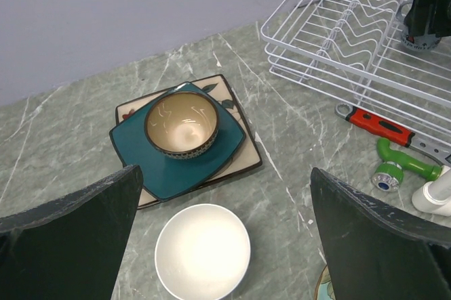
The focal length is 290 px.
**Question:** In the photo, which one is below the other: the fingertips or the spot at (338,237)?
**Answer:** the spot at (338,237)

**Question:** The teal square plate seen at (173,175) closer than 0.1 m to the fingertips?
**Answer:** no

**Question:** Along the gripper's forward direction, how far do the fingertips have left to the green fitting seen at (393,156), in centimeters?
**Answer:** 18.6

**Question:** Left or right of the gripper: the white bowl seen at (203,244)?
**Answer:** left

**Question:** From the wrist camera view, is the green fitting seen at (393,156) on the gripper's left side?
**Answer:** no

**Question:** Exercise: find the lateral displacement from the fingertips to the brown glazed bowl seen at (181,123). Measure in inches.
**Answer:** left: 3.4

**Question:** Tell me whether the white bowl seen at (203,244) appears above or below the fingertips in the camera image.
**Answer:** below

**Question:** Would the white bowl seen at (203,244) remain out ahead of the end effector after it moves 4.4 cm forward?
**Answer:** yes

